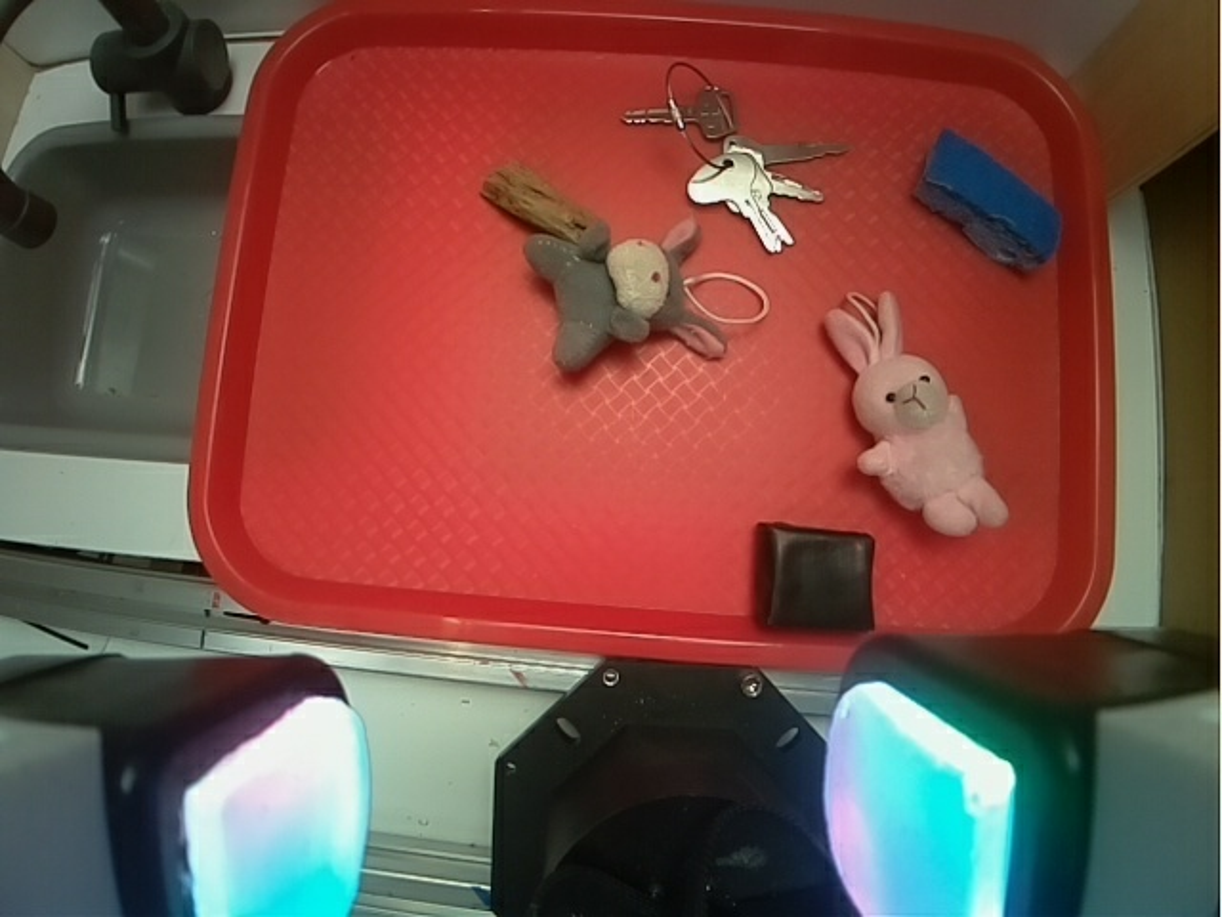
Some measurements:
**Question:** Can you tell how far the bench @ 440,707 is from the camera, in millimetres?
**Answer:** 293 millimetres

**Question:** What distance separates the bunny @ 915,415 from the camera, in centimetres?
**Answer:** 26.2 centimetres

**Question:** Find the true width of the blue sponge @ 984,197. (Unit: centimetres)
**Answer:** 3.5 centimetres

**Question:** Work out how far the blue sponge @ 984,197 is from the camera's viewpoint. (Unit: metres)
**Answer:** 0.277 metres

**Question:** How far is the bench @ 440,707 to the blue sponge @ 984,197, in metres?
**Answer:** 0.347 metres

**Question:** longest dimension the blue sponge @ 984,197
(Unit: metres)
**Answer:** 0.074 metres

